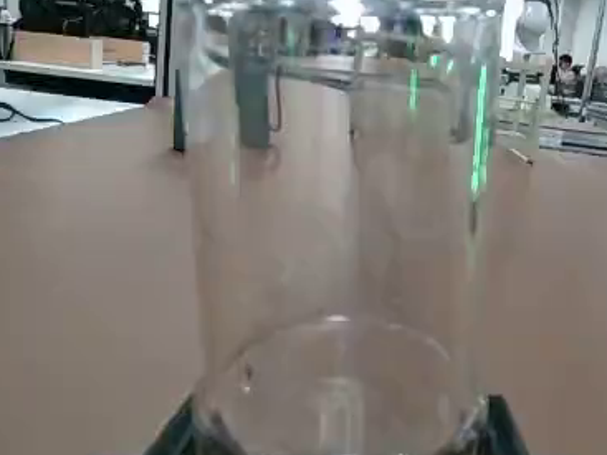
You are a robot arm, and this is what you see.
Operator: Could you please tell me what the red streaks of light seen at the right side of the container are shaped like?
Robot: The streaks are green, and shaped like thin lines.
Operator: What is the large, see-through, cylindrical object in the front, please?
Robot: A clear container, like a cup or jar.
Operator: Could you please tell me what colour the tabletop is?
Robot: The tabletop is brown.
Operator: Estimate the distance between the camera and the spot at column 341, row 186.
Robot: 11.4 cm.
Operator: Out of pixel column 212, row 47 and pixel column 43, row 196, which is closer in?
Robot: Pixel column 212, row 47.
